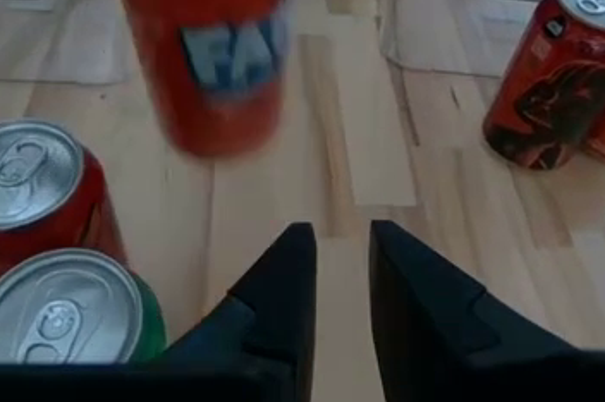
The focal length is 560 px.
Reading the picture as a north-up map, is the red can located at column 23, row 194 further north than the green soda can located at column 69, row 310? yes
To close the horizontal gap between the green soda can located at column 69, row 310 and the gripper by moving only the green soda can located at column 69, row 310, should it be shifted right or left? right
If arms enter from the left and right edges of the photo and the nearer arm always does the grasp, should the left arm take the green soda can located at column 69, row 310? yes
